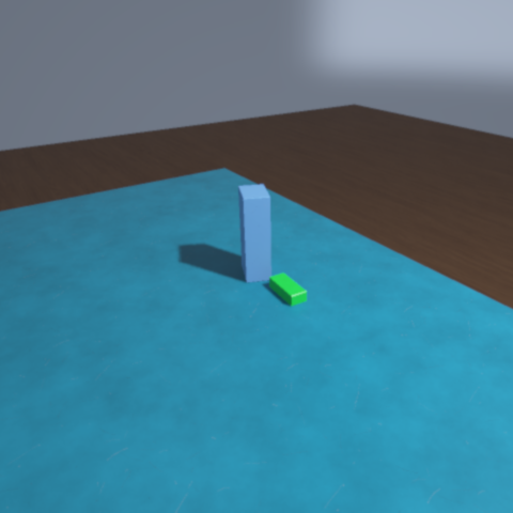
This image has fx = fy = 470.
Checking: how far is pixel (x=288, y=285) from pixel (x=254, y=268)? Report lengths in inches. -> 2.5 inches
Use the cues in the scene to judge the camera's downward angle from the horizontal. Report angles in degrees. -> 28 degrees
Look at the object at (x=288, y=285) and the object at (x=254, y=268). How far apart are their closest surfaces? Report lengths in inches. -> 0.6 inches
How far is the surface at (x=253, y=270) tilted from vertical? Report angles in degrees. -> 0 degrees
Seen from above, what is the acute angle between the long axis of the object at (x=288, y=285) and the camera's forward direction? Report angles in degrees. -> 28 degrees
